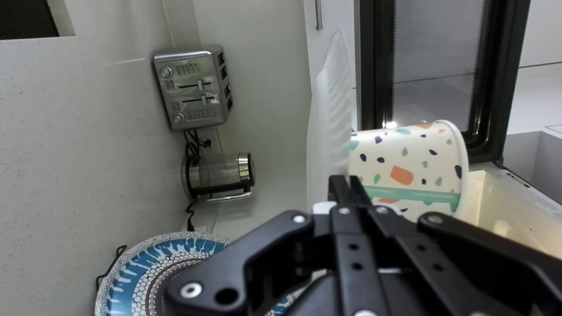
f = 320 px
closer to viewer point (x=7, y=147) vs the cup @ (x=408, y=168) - the cup @ (x=408, y=168)
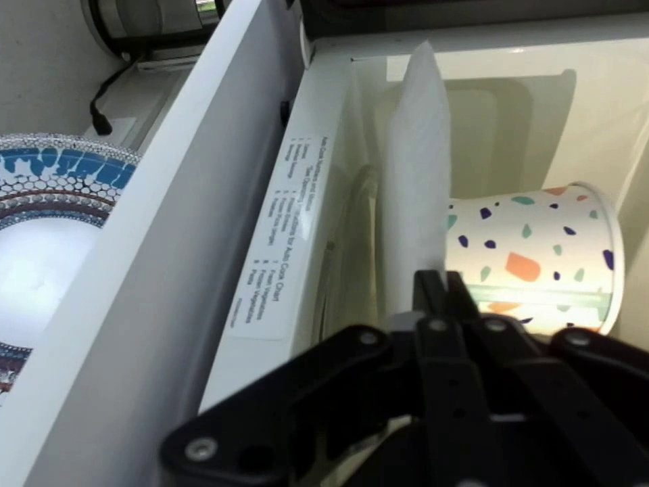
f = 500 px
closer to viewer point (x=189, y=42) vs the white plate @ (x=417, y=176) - the white plate @ (x=417, y=176)
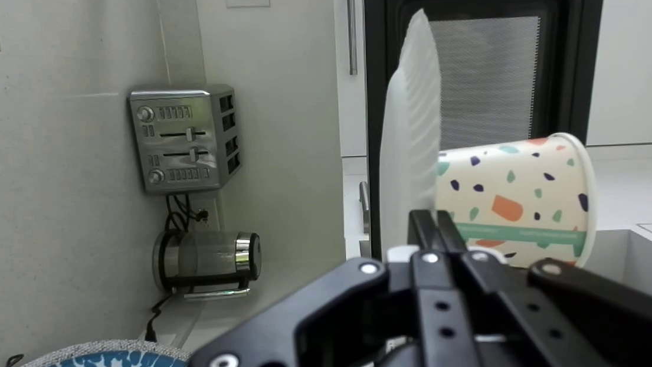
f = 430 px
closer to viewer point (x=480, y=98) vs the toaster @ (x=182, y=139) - point (x=480, y=98)
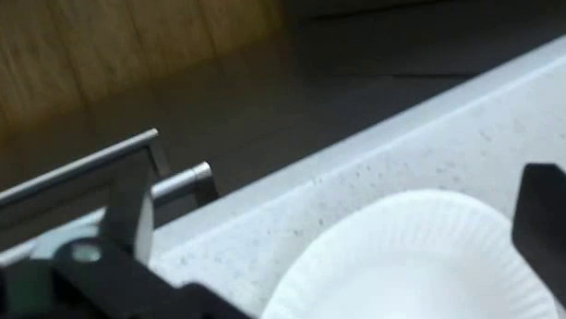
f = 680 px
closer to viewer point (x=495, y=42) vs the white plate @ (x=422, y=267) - the white plate @ (x=422, y=267)
